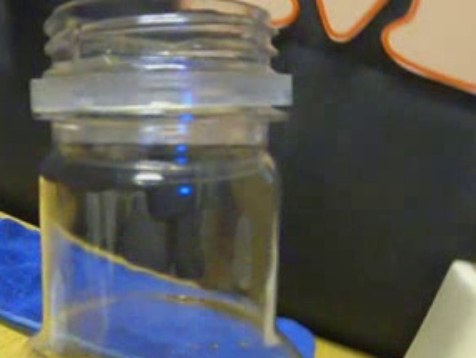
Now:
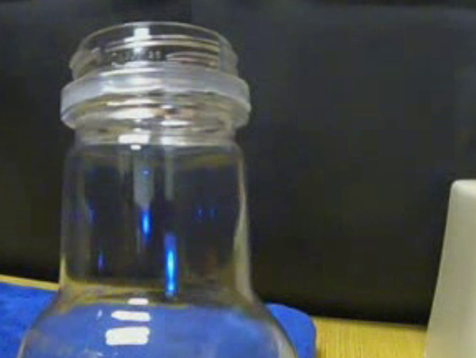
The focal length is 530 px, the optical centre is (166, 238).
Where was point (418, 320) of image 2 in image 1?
out of view
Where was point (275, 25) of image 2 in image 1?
[355, 95]
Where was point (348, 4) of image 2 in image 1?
[420, 94]
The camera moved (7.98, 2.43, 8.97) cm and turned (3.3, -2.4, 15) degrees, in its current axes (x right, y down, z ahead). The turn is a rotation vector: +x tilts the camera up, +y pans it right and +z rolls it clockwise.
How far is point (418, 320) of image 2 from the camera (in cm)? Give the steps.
In image 1: out of view, so can't triangulate
Depth ≈ 46.9 cm
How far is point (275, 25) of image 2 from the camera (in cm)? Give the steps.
In image 1: (355, 95)
Lens distortion: too large to triangulate
Depth ≈ 42.5 cm
